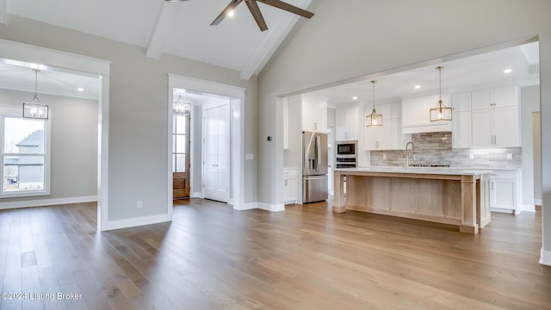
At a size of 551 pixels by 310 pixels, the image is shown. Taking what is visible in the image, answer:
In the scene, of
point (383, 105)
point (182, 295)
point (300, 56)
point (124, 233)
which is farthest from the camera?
point (383, 105)

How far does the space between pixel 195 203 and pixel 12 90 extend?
4691 mm

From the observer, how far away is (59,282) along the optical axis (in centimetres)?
246

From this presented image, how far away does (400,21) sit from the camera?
3879 millimetres

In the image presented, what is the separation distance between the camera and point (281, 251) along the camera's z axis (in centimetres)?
327

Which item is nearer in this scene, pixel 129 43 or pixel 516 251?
pixel 516 251

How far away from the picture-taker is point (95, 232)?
4.15m

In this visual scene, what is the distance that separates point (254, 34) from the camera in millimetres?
5156

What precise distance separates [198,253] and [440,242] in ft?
9.95

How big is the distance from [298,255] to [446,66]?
13.8ft

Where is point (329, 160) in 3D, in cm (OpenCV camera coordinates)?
(169, 18, 890)

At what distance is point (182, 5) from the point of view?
4.16 m

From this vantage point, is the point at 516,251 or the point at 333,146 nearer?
the point at 516,251

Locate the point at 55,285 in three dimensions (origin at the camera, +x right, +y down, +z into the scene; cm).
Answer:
(-187, 111, 240)

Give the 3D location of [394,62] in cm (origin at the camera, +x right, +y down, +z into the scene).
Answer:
(166, -129, 393)

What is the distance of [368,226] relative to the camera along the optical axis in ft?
14.7

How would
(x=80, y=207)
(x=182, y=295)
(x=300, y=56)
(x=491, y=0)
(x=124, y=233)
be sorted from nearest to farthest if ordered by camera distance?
(x=182, y=295) → (x=491, y=0) → (x=124, y=233) → (x=300, y=56) → (x=80, y=207)

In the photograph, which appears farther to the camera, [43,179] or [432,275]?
[43,179]

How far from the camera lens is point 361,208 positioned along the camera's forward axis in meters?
5.75

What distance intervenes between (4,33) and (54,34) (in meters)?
0.51

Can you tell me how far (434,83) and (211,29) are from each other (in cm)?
464

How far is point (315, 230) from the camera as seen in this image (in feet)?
13.9

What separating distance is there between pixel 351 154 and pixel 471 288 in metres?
5.95
